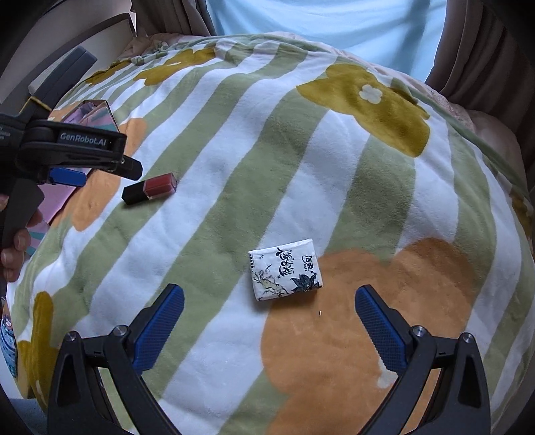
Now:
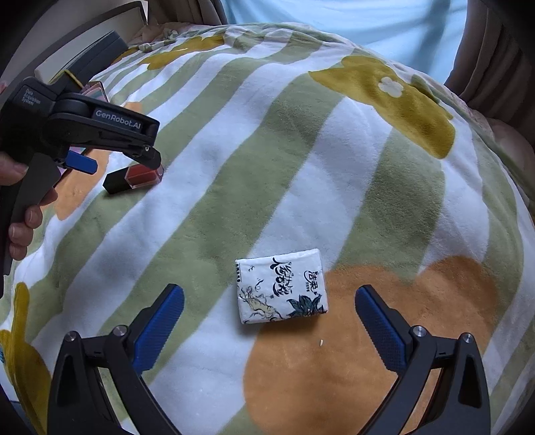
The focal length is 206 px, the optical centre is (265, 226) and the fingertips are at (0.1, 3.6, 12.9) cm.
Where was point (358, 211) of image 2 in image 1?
[342, 207]
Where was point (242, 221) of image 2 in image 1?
[250, 221]
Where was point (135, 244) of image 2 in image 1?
[160, 246]
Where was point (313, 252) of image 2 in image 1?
[308, 241]
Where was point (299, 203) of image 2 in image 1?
[294, 204]
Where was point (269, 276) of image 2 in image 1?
[276, 261]
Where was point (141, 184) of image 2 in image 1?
[158, 195]
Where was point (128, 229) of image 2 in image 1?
[151, 234]
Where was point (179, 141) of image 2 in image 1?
[187, 155]
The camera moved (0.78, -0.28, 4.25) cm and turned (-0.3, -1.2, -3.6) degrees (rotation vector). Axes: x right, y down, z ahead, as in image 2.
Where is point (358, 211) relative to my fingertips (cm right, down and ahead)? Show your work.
In image 1: (342, 207)
Lens distortion: too large to triangulate
Estimated depth ≈ 14.9 cm
Right of the camera ≈ 7.3 cm
Down from the camera ≈ -1.2 cm
Offset = (right, down, depth) - fingertips = (7.3, -1.2, 14.9) - (0.1, 3.6, 12.9) = (7.2, -4.8, 2.0) cm
Between the fingers? no
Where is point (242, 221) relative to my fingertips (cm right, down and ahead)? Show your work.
In image 1: (250, 221)
Lens distortion: small
With the camera's turn undone = (250, 221) rotated by (0.3, 1.2, 3.6) degrees = (255, 219)
Shift in x = 255 - 242 = 13 px
Pixels from centre = 255 - 265 = -10 px
Depth = (focal length × move right - pixels from centre × move ahead) / shift = (206 × 0.78 - (-10) × 4.25) / 13 = (160.68 - (-42.5)) / 13 = 203.18 / 13 = 15.6 cm
Right of the camera = (x - centre x) × depth / focal length = (242 - 265) × 15.6 / 206 = -1.7 cm
Down from the camera = (y - centre y) × depth / focal length = (221 - 226) × 15.6 / 206 = -0.4 cm
Offset = (right, down, depth) - fingertips = (-1.7, -0.4, 15.6) - (0.1, 3.6, 12.9) = (-1.8, -4.0, 2.7) cm
Between the fingers? no
